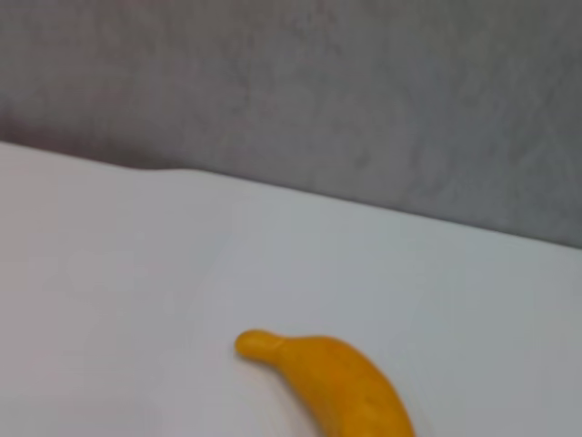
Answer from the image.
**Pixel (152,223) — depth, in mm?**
422 millimeters

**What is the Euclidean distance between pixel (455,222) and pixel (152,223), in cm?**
27 centimeters

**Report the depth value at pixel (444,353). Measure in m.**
0.36 meters

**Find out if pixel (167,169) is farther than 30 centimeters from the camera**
yes

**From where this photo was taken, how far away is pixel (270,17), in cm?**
43 centimeters

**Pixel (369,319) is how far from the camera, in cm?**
37 centimeters

